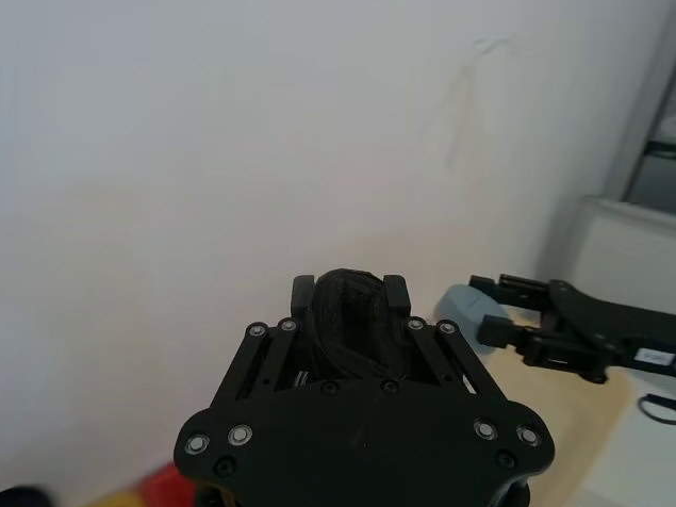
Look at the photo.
### Can you tell how far pixel (641, 154) is from the camera? Tell me briefly.
About 91.5 centimeters from the camera.

### Say the depth of pixel (88, 375). Tell me briefly.
Depth: 28.2 centimeters.

### which of pixel (508, 216) and pixel (174, 434) does the camera see from farther away
Answer in a sentence.
Pixel (508, 216) sits farther back.

### Compute the depth of pixel (259, 47) in camera coordinates. Tell me briefly.
Somewhere near 29.0 centimeters.

### Straight-line distance, pixel (174, 434) to pixel (641, 154)? Tell me briefly.
105.1 centimeters or so.

